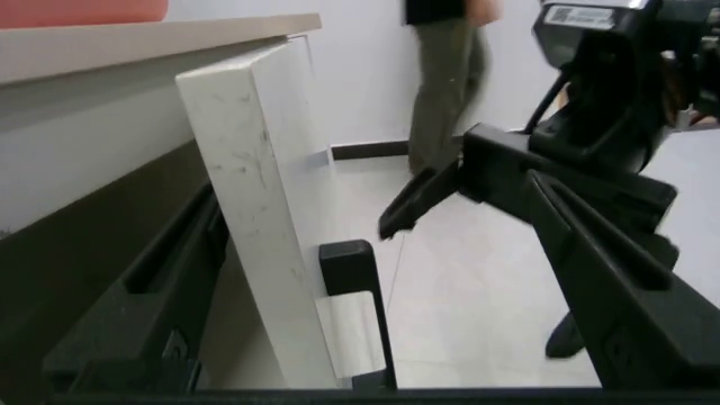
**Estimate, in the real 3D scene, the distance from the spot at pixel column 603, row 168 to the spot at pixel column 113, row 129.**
289 millimetres

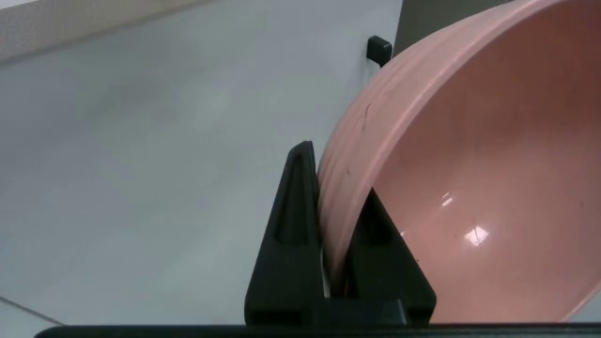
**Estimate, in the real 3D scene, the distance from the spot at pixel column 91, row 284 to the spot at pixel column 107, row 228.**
61 millimetres

